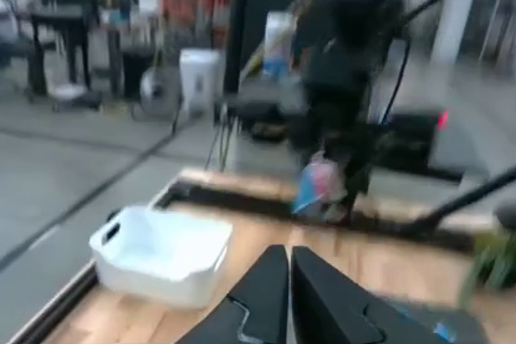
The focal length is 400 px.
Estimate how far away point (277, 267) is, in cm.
9.0
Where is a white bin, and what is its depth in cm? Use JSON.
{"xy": [158, 248], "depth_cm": 89.3}
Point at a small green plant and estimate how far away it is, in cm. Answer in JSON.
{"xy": [512, 258], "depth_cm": 80.7}
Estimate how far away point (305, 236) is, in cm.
96.9
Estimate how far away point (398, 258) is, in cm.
91.3
